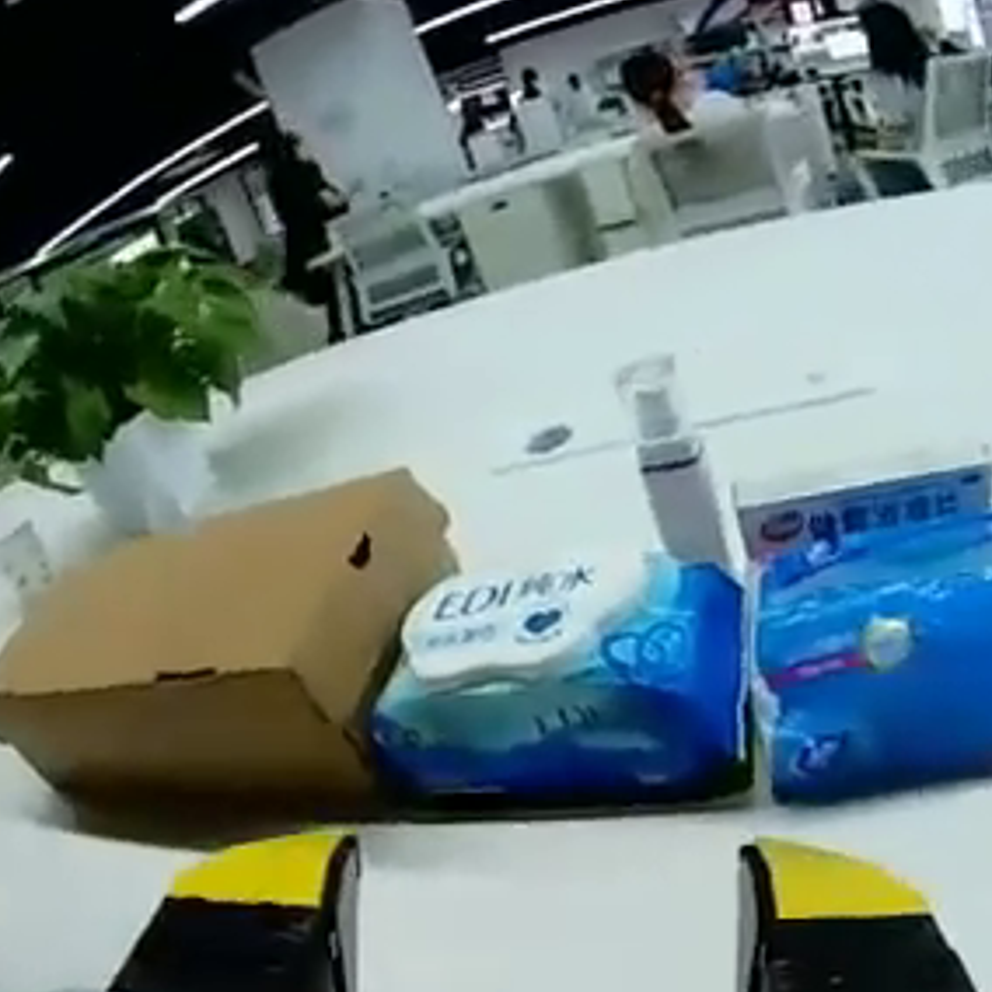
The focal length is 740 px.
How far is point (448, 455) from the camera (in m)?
0.623
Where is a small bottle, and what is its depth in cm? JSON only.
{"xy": [675, 476], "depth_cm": 31.8}
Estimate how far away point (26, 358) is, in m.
0.526
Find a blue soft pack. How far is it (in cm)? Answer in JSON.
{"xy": [585, 679], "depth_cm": 25.4}
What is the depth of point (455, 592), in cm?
32.1
